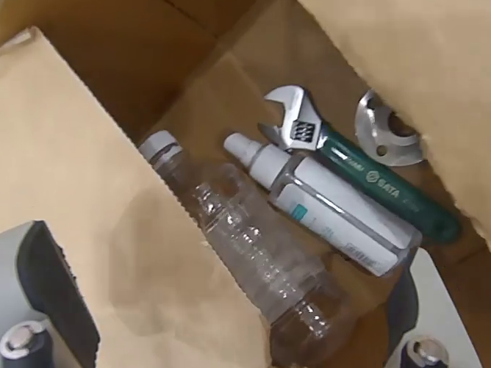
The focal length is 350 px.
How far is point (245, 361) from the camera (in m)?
0.142
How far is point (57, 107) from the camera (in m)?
0.138
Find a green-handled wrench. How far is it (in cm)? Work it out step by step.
Position in the image: (302, 129)
Edges: (265, 95), (438, 241)
Span in the image = sqrt((438 - 265)**2 + (241 - 95)**2) = 226 px
Physical span ~ 14.5 cm
Depth = focal length * physical span / span in the image = 350 * 14.5 / 226 = 22.5 cm
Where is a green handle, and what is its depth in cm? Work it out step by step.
Position in the image: (381, 183)
Edges: (321, 141), (457, 237)
Span in the image = sqrt((457 - 321)**2 + (237 - 141)**2) = 166 px
Physical span ~ 10.3 cm
Depth = focal length * physical span / span in the image = 350 * 10.3 / 166 = 21.7 cm
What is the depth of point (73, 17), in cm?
14.4
